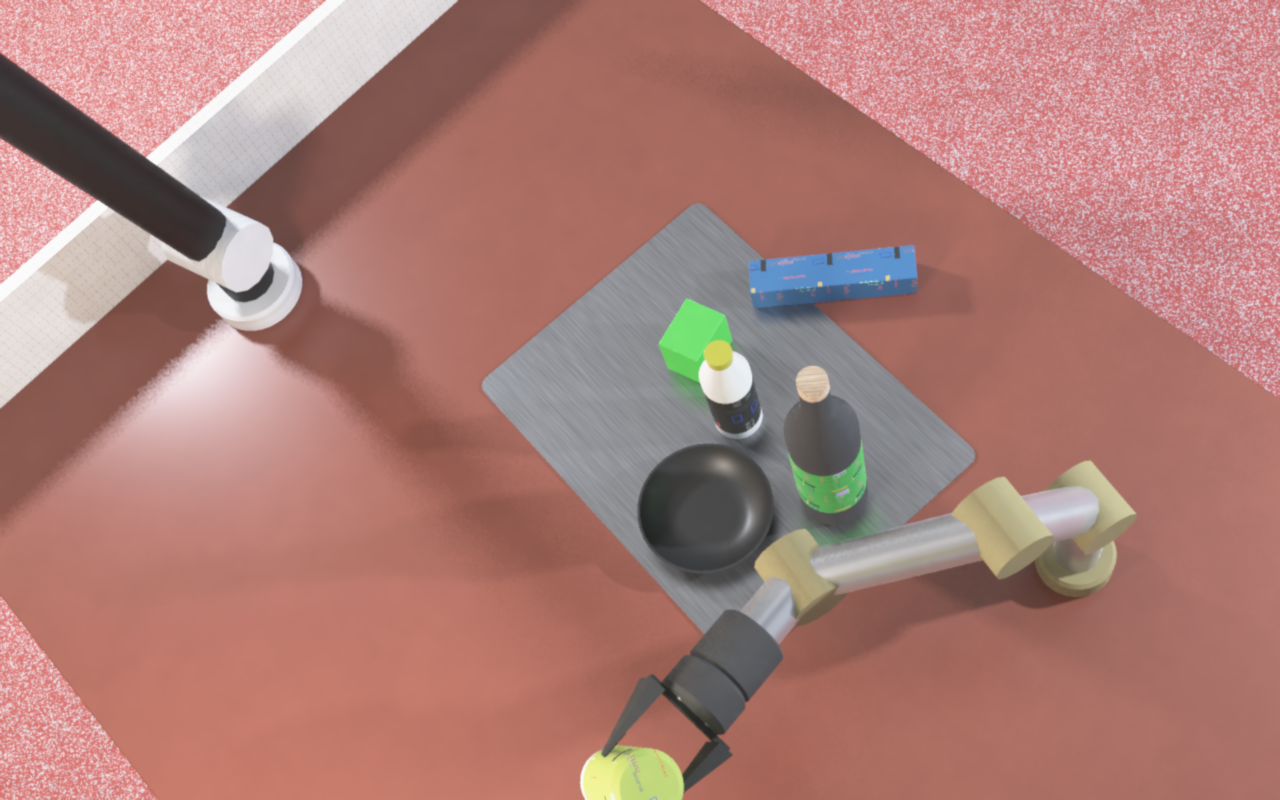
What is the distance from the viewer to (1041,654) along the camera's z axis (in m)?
1.516

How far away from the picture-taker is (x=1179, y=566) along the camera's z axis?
152.7cm

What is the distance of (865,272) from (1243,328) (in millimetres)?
1061

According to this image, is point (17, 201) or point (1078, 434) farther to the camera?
point (17, 201)

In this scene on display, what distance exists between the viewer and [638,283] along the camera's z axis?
1.786 m

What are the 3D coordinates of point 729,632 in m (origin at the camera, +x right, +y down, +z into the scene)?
(0.080, 0.209, 1.304)

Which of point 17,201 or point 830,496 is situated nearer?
point 830,496

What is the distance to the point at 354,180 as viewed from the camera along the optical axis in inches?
76.21

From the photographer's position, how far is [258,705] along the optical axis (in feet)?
5.433

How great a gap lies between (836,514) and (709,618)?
0.590 feet

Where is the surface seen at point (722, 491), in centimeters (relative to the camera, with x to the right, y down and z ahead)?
(9.4, 10.4, 165.0)

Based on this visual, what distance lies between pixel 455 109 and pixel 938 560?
3.258 feet

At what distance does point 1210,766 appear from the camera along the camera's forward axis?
4.728 ft

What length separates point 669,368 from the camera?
1728 millimetres

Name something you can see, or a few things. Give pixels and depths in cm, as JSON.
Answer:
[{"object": "block", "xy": [692, 338], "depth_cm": 166.6}, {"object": "bowl", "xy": [705, 508], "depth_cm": 164.5}]

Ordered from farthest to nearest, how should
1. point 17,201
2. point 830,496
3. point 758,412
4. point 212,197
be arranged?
1. point 17,201
2. point 212,197
3. point 758,412
4. point 830,496

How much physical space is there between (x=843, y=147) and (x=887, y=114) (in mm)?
979

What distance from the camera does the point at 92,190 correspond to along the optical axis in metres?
1.544
